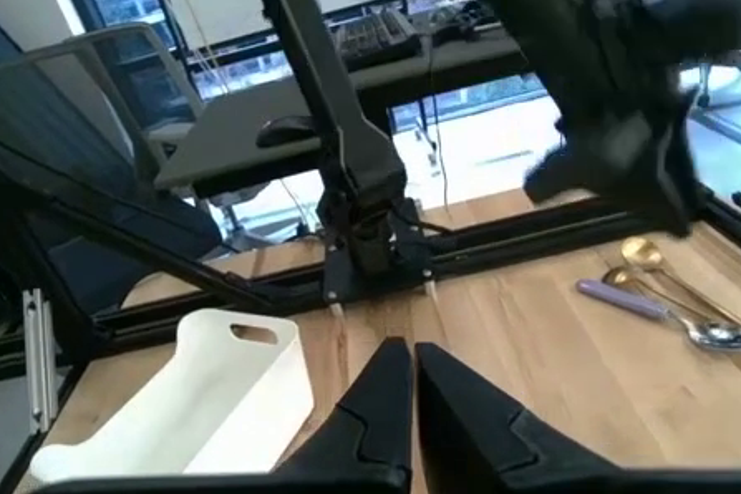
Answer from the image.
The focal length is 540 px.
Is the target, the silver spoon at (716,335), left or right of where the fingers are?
right
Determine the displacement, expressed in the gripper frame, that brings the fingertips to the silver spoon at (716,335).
Right by 0.274 metres, down by 0.152 metres, forward by 0.298 metres.
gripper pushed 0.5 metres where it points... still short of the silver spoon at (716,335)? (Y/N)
N.
